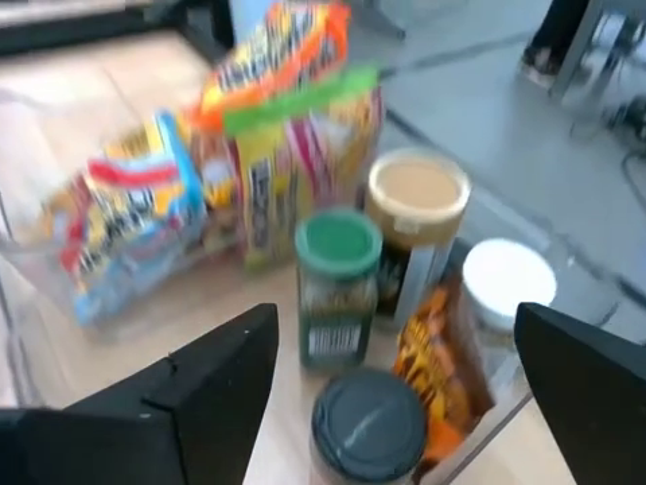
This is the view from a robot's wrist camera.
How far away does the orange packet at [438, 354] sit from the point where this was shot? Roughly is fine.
189mm

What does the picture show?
A gripper's dark fingers reach toward lidded jars and colourful snack packets on a pale surface, with a grey floor behind.

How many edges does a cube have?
Twelve edges

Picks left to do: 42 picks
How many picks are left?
42 picks

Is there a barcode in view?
Yes, a barcode is visible on one of the containers.

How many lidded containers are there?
There are four lidded containers.

